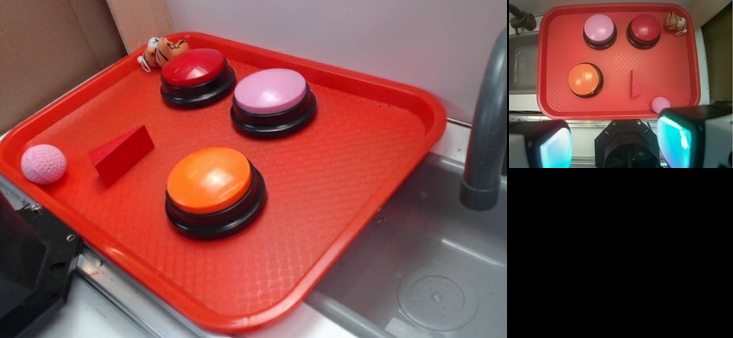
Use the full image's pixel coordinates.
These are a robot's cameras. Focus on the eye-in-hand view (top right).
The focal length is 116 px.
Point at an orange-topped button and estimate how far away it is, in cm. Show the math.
Position in the image: (584, 79)
Edge pixels: (567, 80), (602, 80)
Size in pixels = 602 - 567 = 35 px
True size ~ 7.9 cm
Depth = focal length * true size / size in pixels = 116 * 7.9 / 35 = 26.2 cm
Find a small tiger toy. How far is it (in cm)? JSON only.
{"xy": [675, 23], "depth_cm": 27.9}
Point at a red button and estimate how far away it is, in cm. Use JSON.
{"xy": [643, 30], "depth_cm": 26.7}
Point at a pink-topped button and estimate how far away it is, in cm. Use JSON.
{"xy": [599, 30], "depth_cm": 27.0}
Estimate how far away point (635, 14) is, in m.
0.304
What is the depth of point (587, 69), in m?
0.260
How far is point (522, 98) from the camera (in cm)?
30.2
